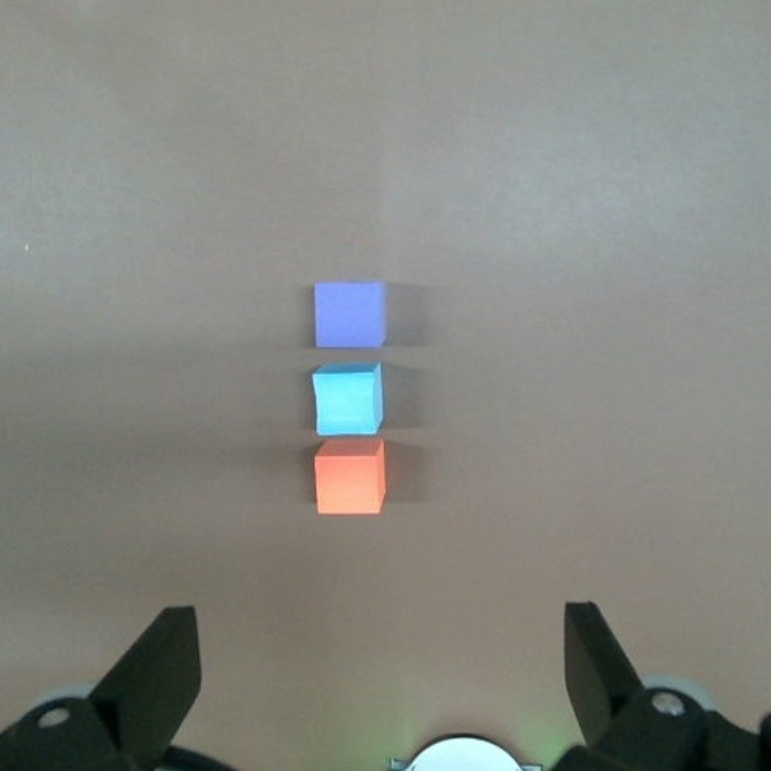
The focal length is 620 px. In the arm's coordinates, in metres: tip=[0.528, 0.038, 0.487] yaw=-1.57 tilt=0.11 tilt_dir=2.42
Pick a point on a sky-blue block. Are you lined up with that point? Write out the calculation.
Sky-blue block: at (349, 389)
Going straight down, the gripper lands at: (441, 354)
Gap right in the image ~ -0.085 m
Gap up in the image ~ -0.025 m
Image right, in the arm's axes = (cos(yaw), sin(yaw)) = (cos(-1.57), sin(-1.57)) = (0.001, -1.000)
Image up, in the arm's axes = (-sin(yaw), cos(yaw)) = (1.000, 0.001)
Move = gap right * image right + gap up * image up = -0.085 * (0.001, -1.000) + (-0.025) * (1.000, 0.001) = (-0.025, 0.085) m
Target = tip + move = (0.528, 0.038) + (-0.025, 0.085) = (0.503, 0.123) m
Length of the move = sqrt((-0.025)**2 + 0.085**2) = 0.089 m
Lined up (within 0.02 m)? 0.089 >= 0.02, so no
